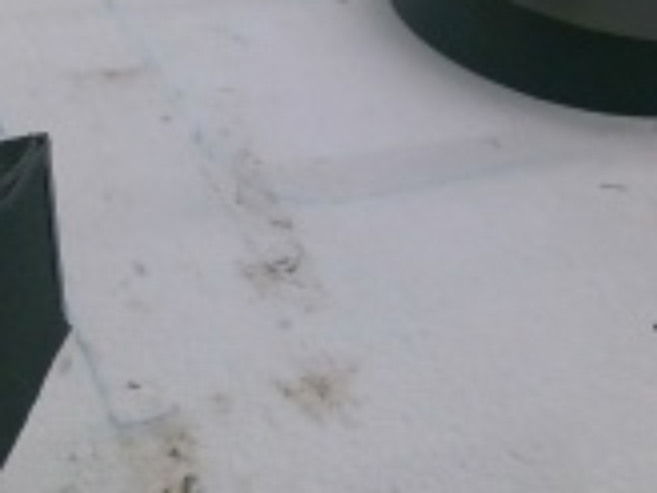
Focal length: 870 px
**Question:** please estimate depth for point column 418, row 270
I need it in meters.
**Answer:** ~0.232 m

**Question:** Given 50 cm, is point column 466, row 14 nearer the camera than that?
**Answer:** yes

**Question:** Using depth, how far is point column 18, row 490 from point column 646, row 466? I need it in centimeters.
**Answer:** ~13.1 cm

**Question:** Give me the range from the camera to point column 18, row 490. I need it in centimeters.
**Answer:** ~16.7 cm

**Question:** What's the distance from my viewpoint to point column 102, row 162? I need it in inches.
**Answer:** ~9.7 in

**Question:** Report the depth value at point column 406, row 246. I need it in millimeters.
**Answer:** ~238 mm

